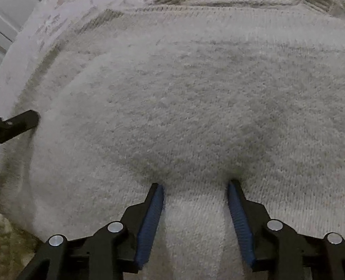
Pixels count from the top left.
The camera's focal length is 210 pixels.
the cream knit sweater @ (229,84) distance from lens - 12.9 cm.
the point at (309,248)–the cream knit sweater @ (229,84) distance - 10.7 cm.
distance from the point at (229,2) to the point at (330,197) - 19.8 cm.
